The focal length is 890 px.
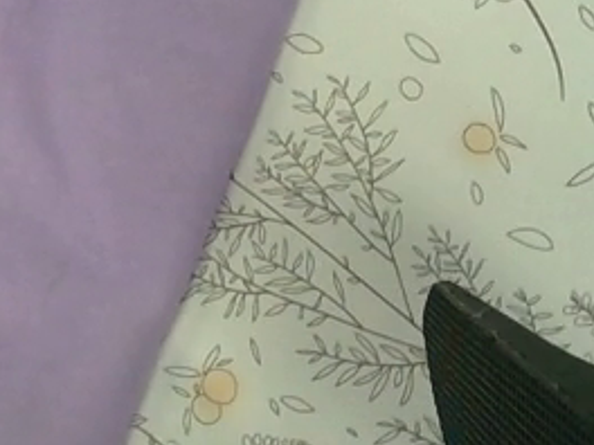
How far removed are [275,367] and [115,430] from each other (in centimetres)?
5.0

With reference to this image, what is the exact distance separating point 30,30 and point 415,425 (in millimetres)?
157

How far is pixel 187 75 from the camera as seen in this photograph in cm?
25.0

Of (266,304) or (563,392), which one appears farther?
(266,304)

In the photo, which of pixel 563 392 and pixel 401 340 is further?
pixel 401 340

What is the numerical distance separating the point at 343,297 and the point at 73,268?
0.078 m

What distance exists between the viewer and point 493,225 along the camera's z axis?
23.8 cm

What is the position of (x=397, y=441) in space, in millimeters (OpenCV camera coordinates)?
(26, 58, 239)

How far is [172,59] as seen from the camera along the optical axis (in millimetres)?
250

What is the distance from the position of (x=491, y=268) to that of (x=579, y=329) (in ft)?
0.086

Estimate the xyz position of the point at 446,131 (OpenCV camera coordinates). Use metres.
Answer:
(0.039, -0.024, 0.240)

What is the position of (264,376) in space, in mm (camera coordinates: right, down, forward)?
(-9, 42, 245)

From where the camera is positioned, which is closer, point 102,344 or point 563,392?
point 563,392

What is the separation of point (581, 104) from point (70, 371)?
0.158 meters

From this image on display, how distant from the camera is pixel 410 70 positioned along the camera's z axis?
0.793 feet

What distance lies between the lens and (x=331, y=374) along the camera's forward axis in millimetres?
242

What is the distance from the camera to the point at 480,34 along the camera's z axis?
24.0cm

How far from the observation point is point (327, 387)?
24.2 cm

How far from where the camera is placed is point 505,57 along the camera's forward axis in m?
0.239

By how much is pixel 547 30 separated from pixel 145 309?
13.3cm

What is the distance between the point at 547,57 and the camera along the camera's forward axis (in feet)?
0.778
